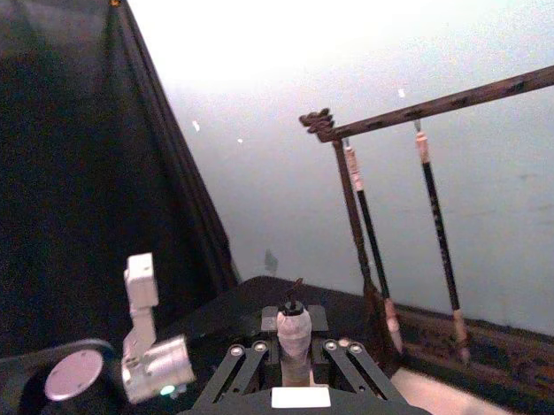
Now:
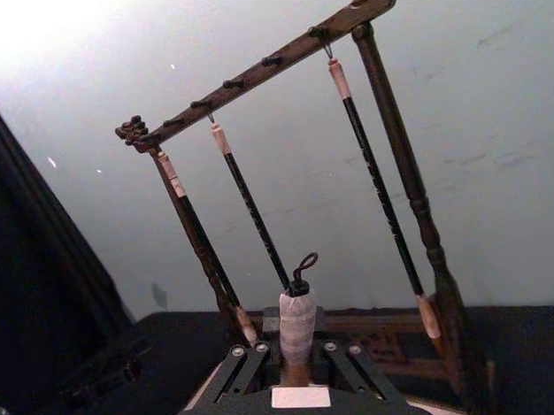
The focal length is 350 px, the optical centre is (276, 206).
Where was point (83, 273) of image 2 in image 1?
[205, 228]
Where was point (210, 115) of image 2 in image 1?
[415, 122]
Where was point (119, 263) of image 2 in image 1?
[239, 225]
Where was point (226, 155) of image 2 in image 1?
[425, 163]
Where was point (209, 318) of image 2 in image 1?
[320, 294]
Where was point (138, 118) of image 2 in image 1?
[326, 111]
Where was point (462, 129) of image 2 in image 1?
out of view
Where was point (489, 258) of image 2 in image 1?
out of view
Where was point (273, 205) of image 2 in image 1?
[417, 204]
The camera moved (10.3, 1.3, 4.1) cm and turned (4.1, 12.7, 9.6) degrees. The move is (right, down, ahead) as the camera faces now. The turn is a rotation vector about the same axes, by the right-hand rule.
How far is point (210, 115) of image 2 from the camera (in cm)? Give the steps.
Match in image 1: (415, 122)
Lens distortion: small
Without the rotation = (415, 122) rotated by (-4.1, -12.7, -9.6) degrees = (318, 138)
Shift in x = 318 − 210 = 108 px
Pixels from centre = 318 − 276 = 42 px
Depth = (focal length × move right − pixels from centre × move ahead) ÷ shift = (350 × 10.3 − 42 × 4.1) ÷ 108 = (3605 − 172.2) ÷ 108 = 3432.8 ÷ 108 = 31.8 cm
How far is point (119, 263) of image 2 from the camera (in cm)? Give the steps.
Match in image 1: (239, 225)
Lens distortion: small
Without the rotation = (239, 225) rotated by (-4.1, -12.7, -9.6) degrees = (163, 265)
Shift in x = 163 − 119 = 44 px
Pixels from centre = 163 − 276 = -113 px
Depth = (focal length × move right − pixels from centre × move ahead) ÷ shift = (350 × 10.3 − (-113) × 4.1) ÷ 44 = (3605 − (-463.3)) ÷ 44 = 4068.3 ÷ 44 = 92.5 cm
